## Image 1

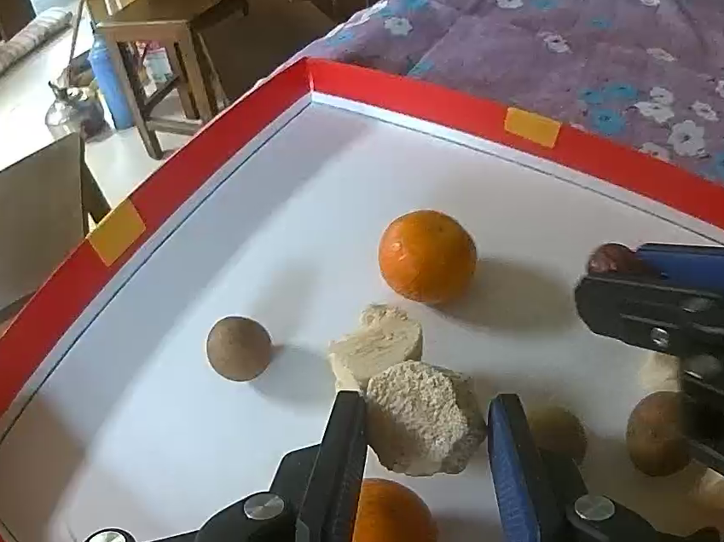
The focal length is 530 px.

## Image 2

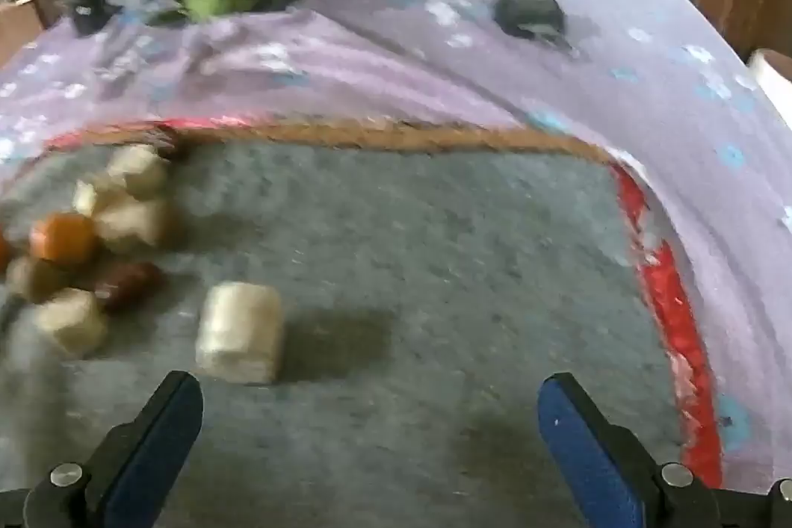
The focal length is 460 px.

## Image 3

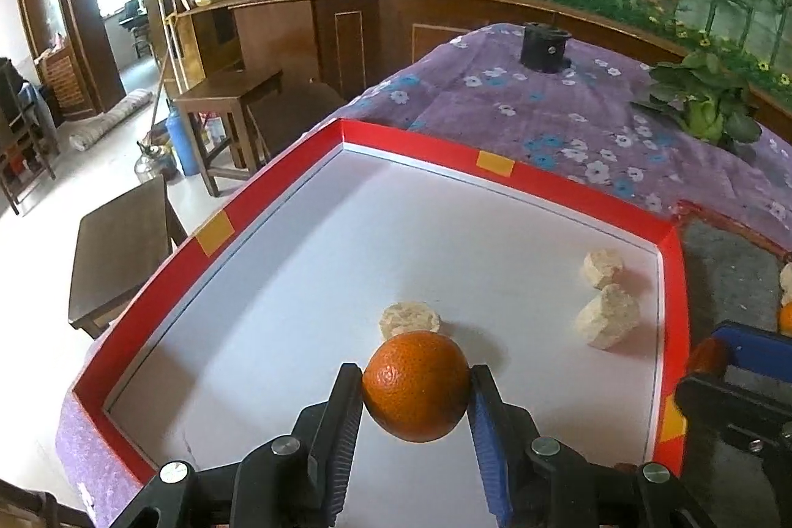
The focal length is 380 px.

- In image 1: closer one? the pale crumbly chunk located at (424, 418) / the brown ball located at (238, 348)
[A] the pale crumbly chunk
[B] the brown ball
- A
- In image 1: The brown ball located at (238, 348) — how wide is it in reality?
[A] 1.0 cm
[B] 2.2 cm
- B
